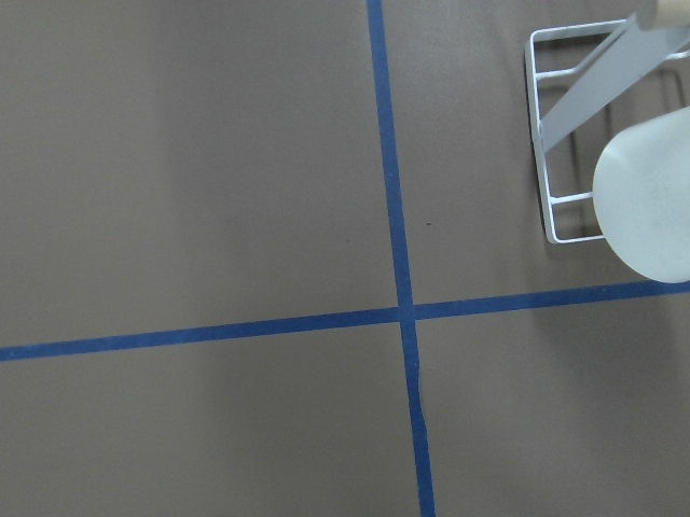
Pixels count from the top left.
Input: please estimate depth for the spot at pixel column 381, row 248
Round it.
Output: 33 centimeters
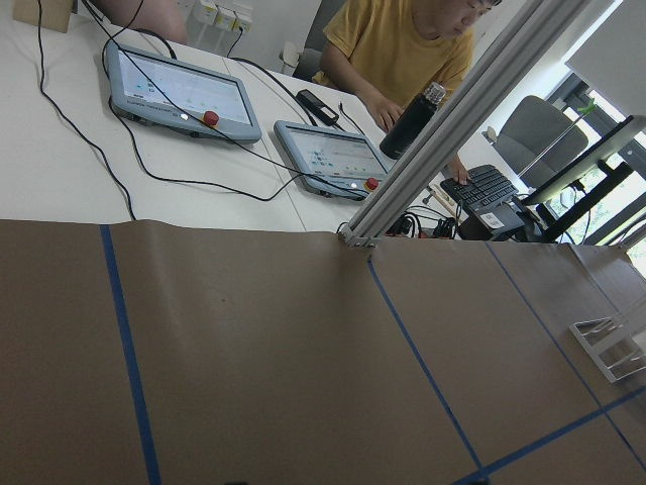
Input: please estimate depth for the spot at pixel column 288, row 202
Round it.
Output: 94 centimeters
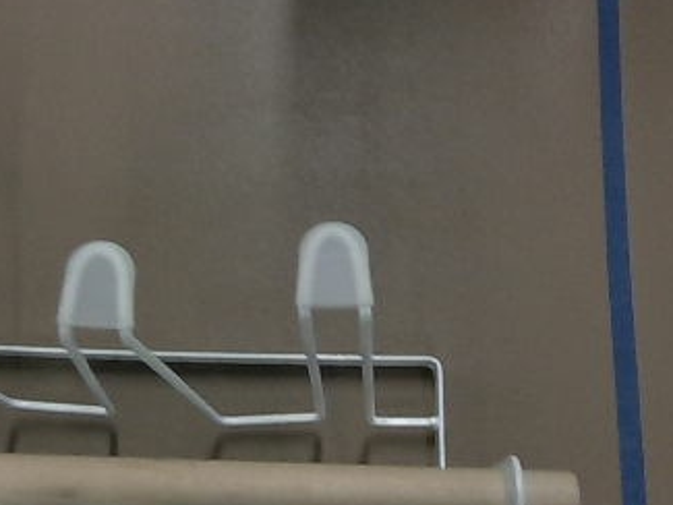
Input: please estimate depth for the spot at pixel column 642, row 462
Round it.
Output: 40 centimeters
